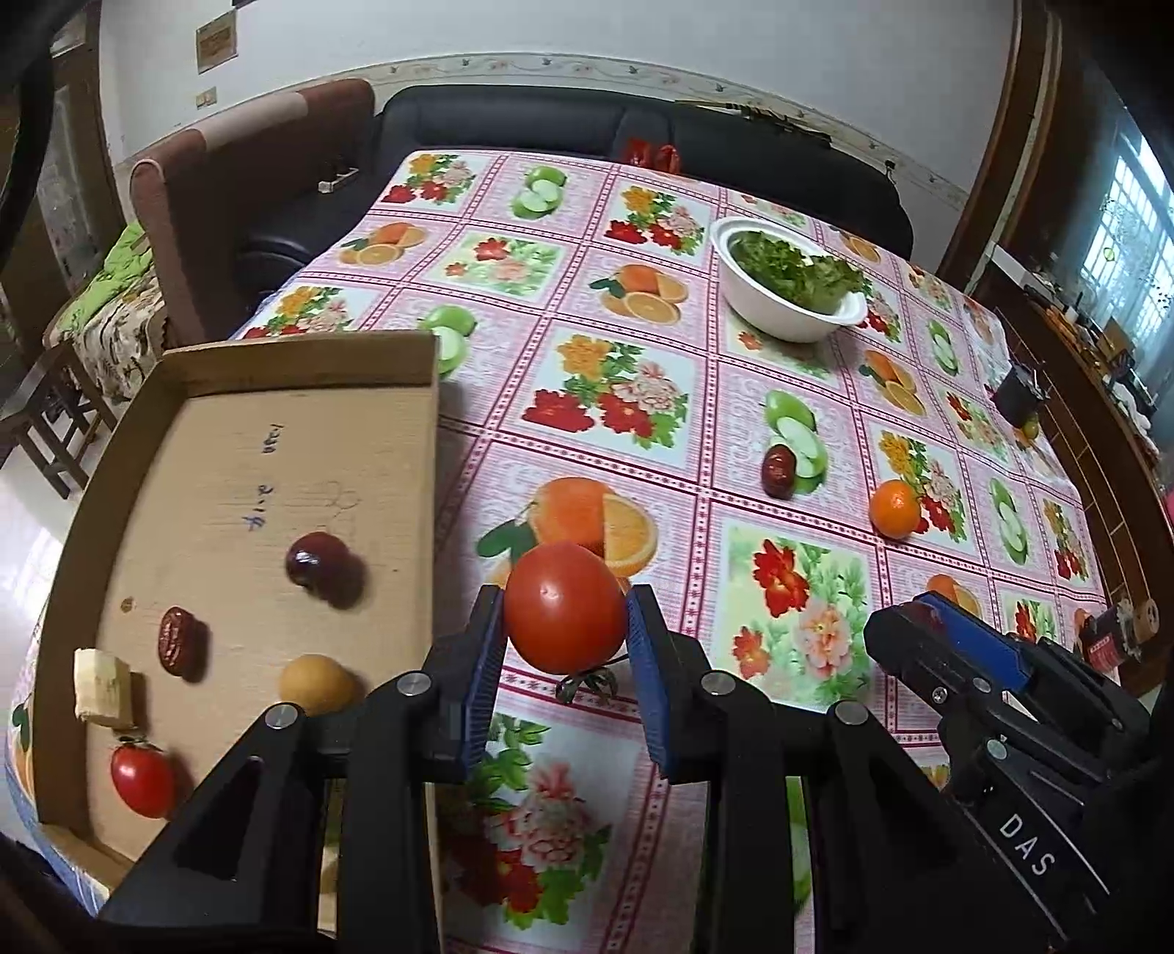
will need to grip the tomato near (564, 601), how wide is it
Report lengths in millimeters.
roughly 30 millimeters
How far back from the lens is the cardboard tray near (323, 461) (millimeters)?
roughly 215 millimeters
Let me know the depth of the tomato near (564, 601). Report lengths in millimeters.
roughly 105 millimeters
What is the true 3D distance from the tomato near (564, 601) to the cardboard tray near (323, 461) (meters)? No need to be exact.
roughly 0.17 meters
